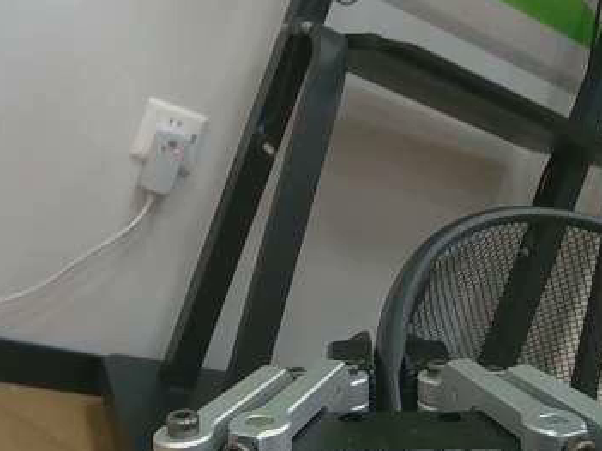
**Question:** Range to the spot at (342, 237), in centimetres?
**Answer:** 109.0 centimetres

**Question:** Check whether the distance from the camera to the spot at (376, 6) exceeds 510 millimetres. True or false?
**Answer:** True

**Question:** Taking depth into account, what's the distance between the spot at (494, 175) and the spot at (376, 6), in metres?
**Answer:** 0.367 metres

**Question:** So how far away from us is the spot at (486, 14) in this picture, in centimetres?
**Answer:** 107.8 centimetres

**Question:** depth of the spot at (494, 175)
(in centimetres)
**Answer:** 116.3 centimetres

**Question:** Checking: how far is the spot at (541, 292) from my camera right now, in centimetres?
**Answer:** 111.1 centimetres

